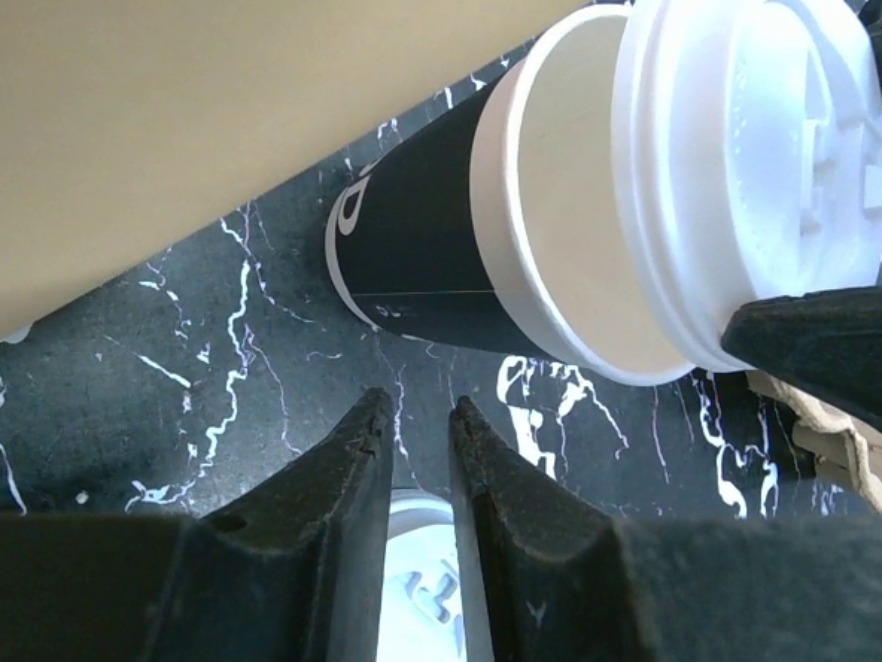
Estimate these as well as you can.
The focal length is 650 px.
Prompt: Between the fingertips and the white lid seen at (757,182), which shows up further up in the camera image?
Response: In the camera image, the white lid seen at (757,182) appears further up.

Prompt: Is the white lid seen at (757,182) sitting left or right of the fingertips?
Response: I'm going with right.

